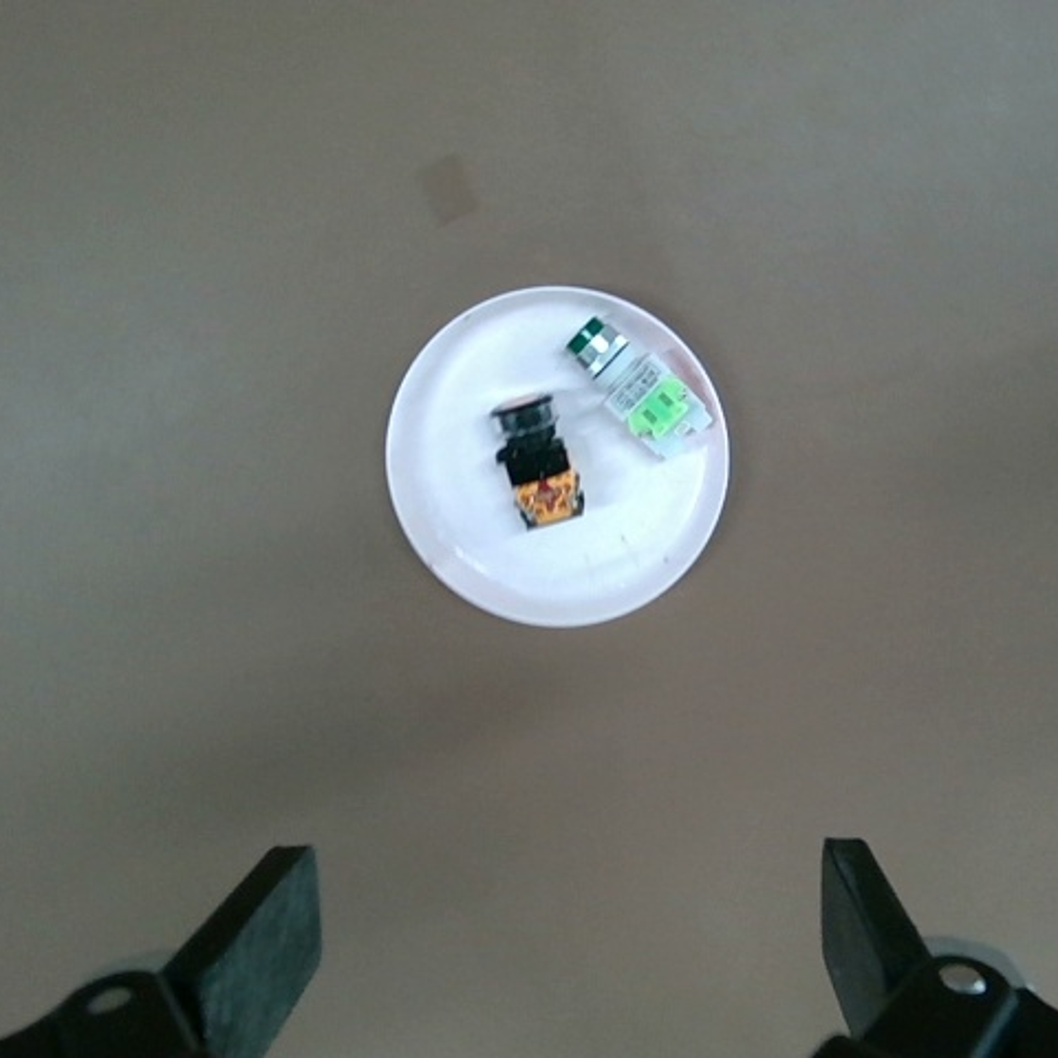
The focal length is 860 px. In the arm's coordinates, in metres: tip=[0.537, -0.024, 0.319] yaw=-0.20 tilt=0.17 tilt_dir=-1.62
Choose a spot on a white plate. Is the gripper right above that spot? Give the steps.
White plate: at (585, 571)
Where the gripper would land: (594, 502)
Error right in the picture ≈ -0.006 m
Error up in the picture ≈ -0.040 m
Picture right, in the arm's axes = (cos(yaw), sin(yaw)) = (cos(-0.20), sin(-0.20)) = (0.980, -0.199)
Picture up, in the arm's axes = (-sin(yaw), cos(yaw)) = (0.199, 0.980)
Move = error right * picture right + error up * picture up = -0.006 * (0.980, -0.199) + (-0.040) * (0.199, 0.980) = (-0.014, -0.038) m
New position = tip + move = (0.537, -0.024) + (-0.014, -0.038) = (0.523, -0.062) m
Length of the move = sqrt((-0.014)^2 + (-0.038)^2) = 0.040 m
Lined up (within 0.02 m)? 0.040 >= 0.02, so no
